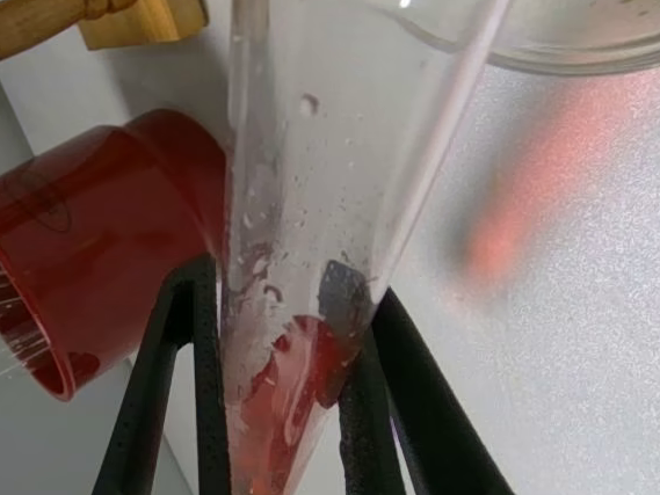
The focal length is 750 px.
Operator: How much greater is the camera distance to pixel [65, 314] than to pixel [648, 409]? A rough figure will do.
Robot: Just about 0.03 m.
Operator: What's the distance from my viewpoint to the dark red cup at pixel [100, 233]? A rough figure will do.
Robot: Approximately 0.23 m.
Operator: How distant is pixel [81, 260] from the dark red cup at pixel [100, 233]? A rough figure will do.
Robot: Approximately 0.01 m.
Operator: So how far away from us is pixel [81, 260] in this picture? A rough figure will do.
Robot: Maybe 0.23 m.
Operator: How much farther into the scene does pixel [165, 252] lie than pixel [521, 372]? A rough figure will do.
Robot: Pixel [165, 252] sits 0.03 m further back.
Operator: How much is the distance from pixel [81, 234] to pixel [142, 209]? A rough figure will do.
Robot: I get 0.02 m.
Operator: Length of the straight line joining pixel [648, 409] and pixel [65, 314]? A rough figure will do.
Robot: I'd say 0.16 m.
